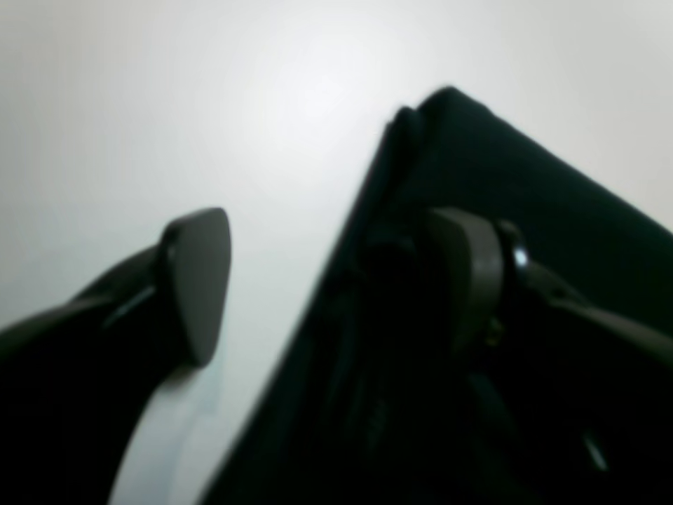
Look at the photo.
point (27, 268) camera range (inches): 4.4
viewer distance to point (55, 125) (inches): 4.6
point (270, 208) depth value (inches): 5.3
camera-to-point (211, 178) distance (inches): 5.1
